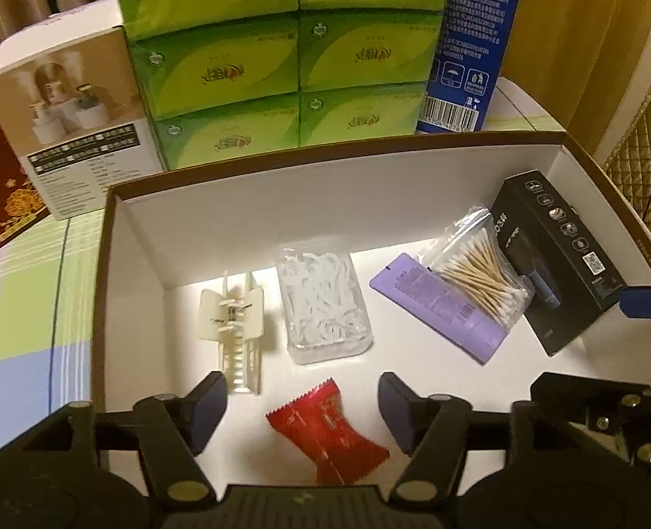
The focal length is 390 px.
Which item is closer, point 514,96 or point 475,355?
point 475,355

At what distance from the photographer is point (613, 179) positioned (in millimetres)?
742

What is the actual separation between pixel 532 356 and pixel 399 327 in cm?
11.5

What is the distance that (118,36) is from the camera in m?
0.222

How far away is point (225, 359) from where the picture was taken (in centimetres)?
24.4

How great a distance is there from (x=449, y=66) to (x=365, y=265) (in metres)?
0.234

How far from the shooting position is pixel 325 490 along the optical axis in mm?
59

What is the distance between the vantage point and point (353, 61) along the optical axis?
0.314 metres

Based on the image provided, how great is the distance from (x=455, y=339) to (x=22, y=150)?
39.5 cm

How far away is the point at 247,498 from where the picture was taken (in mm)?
56

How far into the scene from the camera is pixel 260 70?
0.295 m

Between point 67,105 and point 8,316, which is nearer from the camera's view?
point 67,105

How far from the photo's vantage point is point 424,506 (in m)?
0.055

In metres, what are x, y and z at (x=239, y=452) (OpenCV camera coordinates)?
(-0.056, 0.123, 0.232)

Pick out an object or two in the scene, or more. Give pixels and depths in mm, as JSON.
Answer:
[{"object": "checked pastel tablecloth", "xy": [23, 308], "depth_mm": 279}]

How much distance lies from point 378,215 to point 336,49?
0.491ft

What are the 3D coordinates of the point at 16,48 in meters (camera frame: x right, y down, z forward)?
(-0.252, -0.187, 0.210)

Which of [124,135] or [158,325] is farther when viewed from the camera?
[124,135]
